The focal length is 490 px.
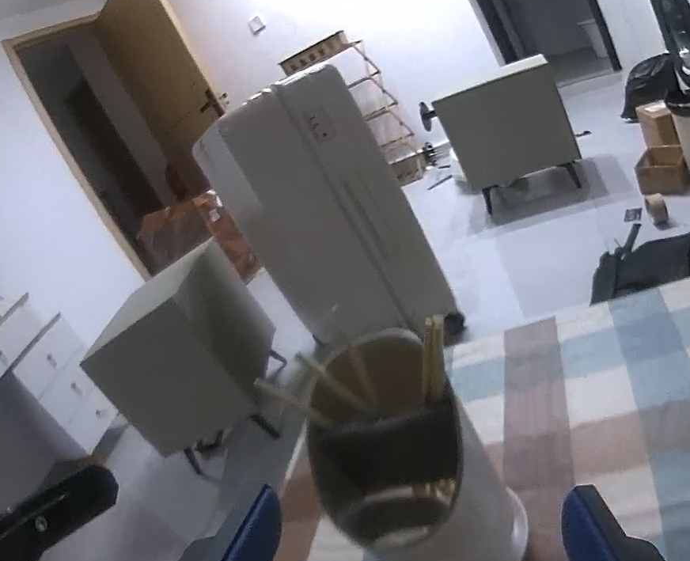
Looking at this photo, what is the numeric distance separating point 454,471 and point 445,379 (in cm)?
5.9

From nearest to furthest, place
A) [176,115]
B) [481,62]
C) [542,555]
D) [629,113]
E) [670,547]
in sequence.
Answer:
[670,547], [542,555], [629,113], [481,62], [176,115]

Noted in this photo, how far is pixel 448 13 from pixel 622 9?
1.205 meters

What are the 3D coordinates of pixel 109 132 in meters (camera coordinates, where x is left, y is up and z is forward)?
(1.881, 1.221, 3.438)

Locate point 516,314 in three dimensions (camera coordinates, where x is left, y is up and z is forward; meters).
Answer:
(-0.427, -0.080, 1.168)

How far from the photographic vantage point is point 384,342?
31.2 centimetres

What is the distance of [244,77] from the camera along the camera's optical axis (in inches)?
112.79

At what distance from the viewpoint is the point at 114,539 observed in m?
1.239

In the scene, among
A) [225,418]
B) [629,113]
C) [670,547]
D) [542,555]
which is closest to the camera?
[670,547]

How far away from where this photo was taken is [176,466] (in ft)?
4.569

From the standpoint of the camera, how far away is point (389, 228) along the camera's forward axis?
1060 mm

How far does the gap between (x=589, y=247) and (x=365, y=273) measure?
662 millimetres

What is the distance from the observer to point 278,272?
1.318 meters

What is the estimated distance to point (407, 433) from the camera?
0.948 feet

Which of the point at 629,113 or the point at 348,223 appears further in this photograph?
the point at 629,113

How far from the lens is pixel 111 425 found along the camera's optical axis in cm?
186.9

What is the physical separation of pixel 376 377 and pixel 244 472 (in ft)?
3.305

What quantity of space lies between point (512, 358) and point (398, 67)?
2482mm

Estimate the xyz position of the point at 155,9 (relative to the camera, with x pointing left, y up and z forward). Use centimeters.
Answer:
(114.0, 159.6, 236.7)

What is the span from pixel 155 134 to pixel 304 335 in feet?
7.229

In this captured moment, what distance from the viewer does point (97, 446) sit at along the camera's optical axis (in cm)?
175.3

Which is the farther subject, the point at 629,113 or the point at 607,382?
the point at 629,113
